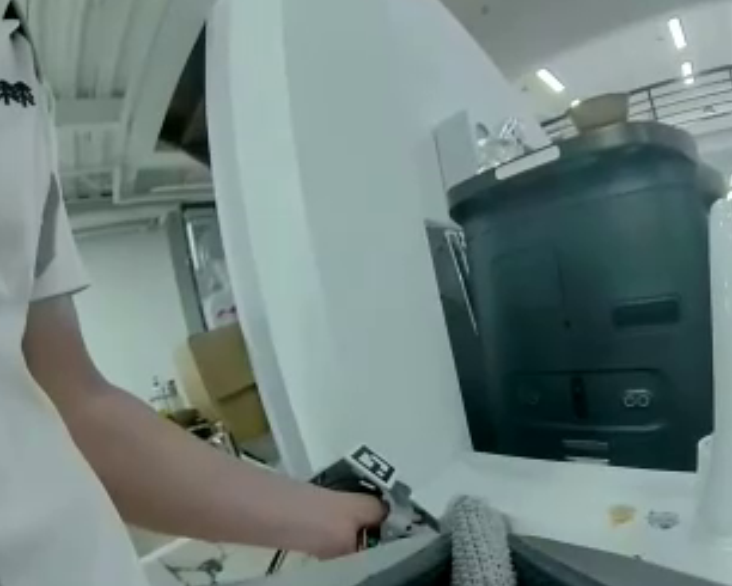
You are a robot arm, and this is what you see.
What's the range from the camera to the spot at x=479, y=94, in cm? The depth is 261.7 centimetres.
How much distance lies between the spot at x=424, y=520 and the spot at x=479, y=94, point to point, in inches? Just about 117.9 inches.
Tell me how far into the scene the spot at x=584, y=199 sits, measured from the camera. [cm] 55.7 centimetres from the camera.
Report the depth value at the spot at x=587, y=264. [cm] It's roughly 56.4 centimetres from the lens.
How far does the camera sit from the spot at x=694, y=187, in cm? The depth is 45.1 centimetres.
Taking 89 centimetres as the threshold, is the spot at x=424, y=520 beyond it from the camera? no
